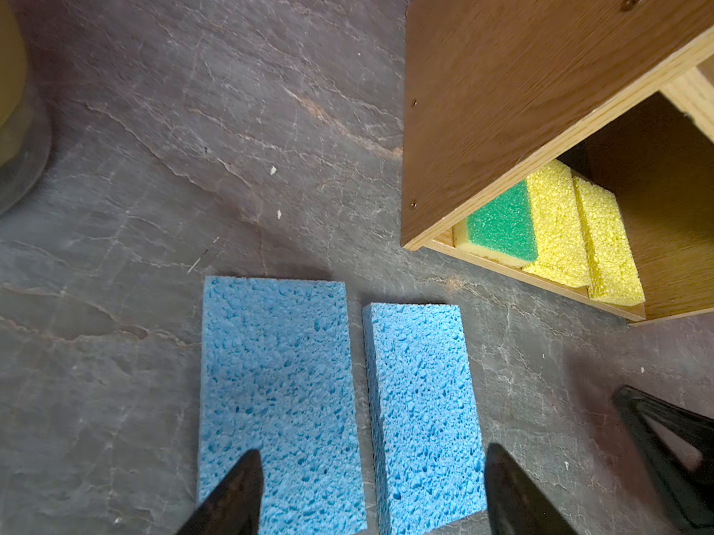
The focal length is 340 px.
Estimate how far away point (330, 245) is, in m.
0.227
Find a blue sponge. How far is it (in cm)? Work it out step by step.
Position in the image: (278, 387)
Opposite edges: (200, 425), (354, 411)
Size in pixels = sqrt((354 - 200)^2 + (425 - 411)^2) = 155 px
Actual size: about 7.4 cm
Distance = focal length * actual size / size in pixels = 340 * 7.4 / 155 = 16.2 cm
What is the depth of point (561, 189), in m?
0.333
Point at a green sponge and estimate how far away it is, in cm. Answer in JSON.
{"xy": [494, 234], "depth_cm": 25.4}
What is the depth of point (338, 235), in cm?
23.3
